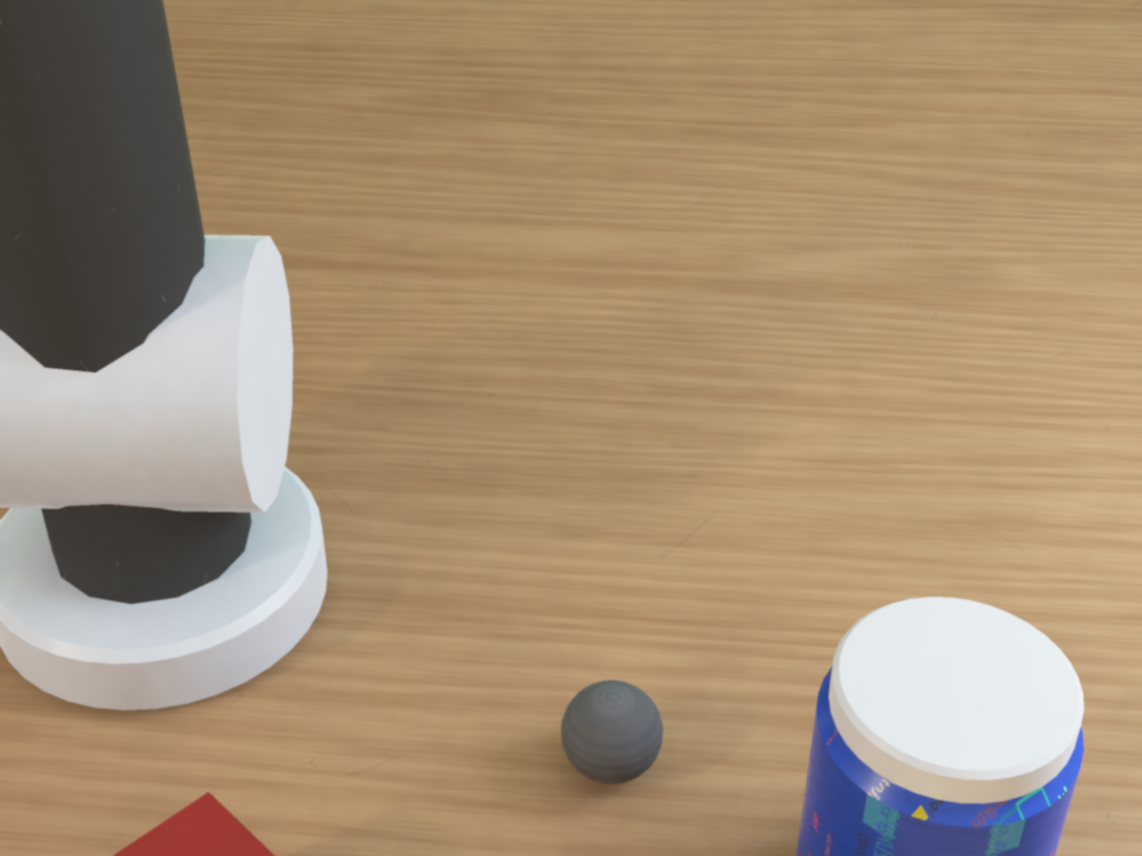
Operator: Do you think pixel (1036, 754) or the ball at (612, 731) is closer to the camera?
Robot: That would be pixel (1036, 754).
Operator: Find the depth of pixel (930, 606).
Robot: Approximately 55.7cm.
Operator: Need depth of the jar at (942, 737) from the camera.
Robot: Depth: 51.1cm.
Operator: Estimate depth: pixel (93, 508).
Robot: Its depth is about 64.7cm.
